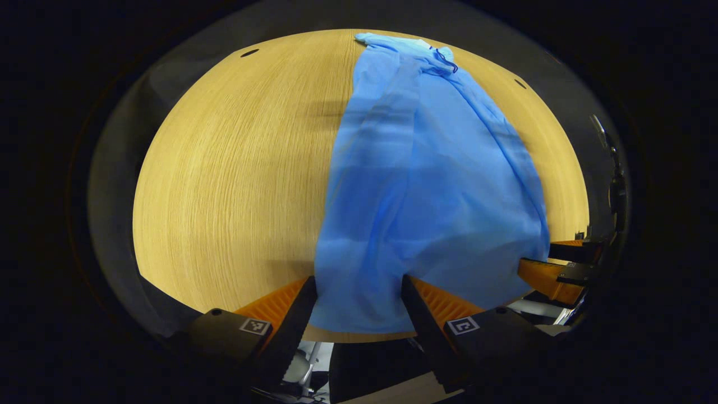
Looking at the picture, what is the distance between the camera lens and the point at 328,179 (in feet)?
0.490

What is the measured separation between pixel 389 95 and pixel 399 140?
0.073 m

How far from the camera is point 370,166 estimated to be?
145 millimetres

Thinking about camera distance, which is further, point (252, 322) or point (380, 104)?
point (380, 104)

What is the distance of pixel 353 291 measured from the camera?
0.125 m

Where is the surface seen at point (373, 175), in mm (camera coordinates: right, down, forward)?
(13, -27, 144)

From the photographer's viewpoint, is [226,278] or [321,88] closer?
[226,278]

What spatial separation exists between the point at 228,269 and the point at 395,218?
166 millimetres

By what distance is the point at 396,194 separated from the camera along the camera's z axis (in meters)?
0.142

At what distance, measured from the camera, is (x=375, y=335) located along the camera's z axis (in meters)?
0.122

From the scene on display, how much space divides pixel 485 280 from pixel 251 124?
32.1 centimetres

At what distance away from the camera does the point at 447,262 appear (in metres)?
0.135

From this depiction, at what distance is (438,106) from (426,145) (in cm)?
7.6

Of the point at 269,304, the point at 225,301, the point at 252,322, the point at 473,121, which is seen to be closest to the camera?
the point at 252,322

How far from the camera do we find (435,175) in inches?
5.83

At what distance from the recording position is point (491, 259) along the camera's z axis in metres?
0.134

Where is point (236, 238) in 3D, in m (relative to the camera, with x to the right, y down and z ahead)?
(-0.113, 0.035, 0.137)

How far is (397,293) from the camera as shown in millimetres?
128

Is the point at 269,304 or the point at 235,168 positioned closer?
the point at 269,304

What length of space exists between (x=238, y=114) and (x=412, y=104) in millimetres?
222

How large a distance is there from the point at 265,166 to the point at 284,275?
0.377 ft

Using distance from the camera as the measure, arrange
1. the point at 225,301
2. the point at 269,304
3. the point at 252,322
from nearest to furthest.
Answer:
the point at 252,322, the point at 269,304, the point at 225,301

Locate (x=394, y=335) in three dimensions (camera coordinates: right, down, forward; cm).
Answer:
(3.4, 13.8, 12.2)
